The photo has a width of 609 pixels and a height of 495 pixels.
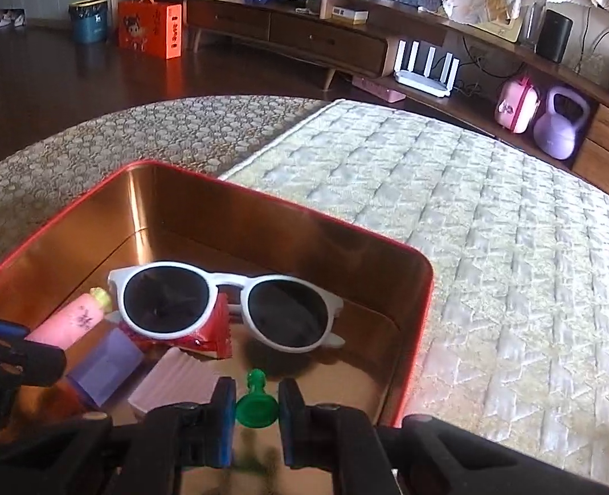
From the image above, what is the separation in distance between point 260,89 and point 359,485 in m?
1.858

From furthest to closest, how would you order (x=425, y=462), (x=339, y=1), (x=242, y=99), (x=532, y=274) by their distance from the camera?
(x=339, y=1)
(x=242, y=99)
(x=532, y=274)
(x=425, y=462)

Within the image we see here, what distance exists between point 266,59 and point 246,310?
7.062ft

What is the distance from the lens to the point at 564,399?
0.224 metres

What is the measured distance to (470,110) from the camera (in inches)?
61.19

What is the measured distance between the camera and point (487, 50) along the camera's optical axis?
1601 millimetres

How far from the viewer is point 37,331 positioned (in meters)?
0.154

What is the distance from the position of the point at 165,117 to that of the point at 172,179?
0.234 metres

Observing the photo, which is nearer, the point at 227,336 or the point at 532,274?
the point at 227,336

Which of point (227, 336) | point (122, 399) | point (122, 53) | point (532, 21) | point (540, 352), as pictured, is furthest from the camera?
point (122, 53)

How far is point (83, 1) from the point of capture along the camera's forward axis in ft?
7.266

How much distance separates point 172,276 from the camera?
206 mm

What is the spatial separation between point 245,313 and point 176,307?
34 mm

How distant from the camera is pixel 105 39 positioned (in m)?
2.304

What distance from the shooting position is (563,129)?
1301mm

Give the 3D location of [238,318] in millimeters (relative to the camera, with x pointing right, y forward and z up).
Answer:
(-34, 215, -37)

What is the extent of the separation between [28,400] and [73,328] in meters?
0.052

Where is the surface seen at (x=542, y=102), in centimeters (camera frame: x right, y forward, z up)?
(90.8, 136.7, 56.2)

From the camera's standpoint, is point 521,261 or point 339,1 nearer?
point 521,261

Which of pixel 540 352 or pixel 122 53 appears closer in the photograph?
pixel 540 352

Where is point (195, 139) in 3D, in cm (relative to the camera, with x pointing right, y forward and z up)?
(-10.4, 39.9, 10.7)

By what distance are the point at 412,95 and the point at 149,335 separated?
1.659 meters

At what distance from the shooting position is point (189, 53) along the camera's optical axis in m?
2.102
